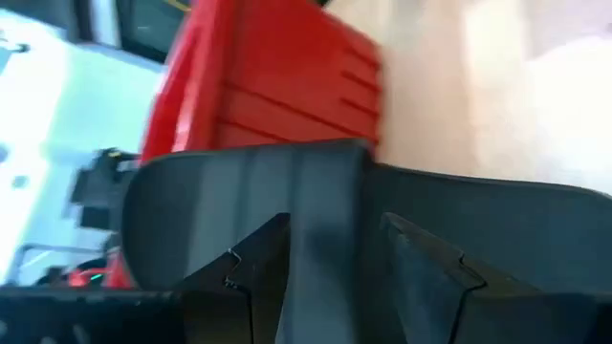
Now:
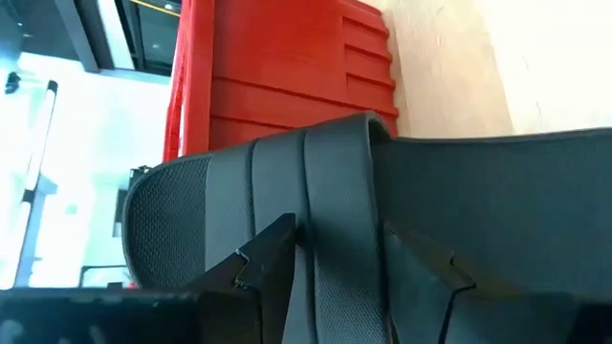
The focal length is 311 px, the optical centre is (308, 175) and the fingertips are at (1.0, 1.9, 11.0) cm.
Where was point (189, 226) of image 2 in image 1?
[180, 220]
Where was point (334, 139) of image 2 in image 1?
[326, 158]
